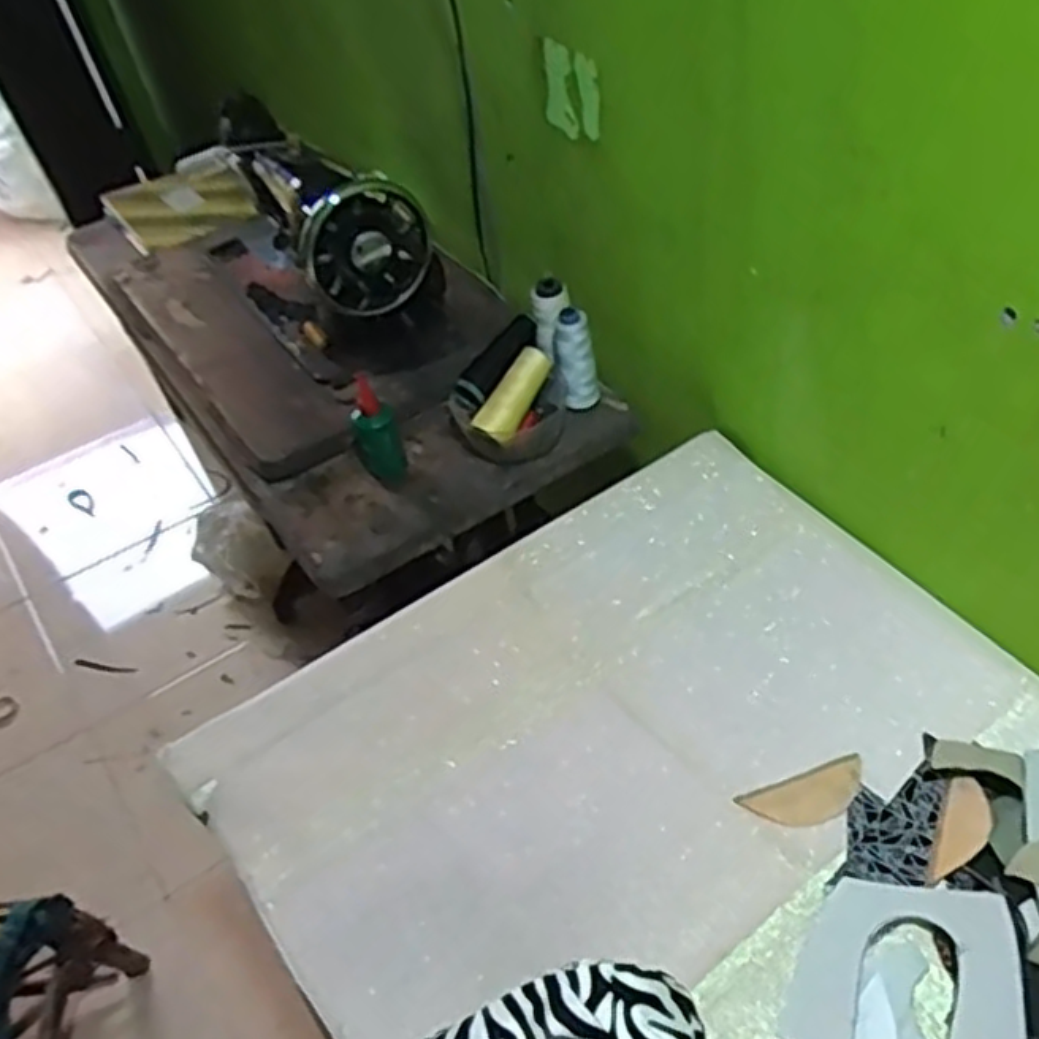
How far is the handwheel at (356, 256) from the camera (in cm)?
99.2
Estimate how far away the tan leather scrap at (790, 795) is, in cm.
75.1
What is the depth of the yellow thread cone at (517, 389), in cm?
101.6
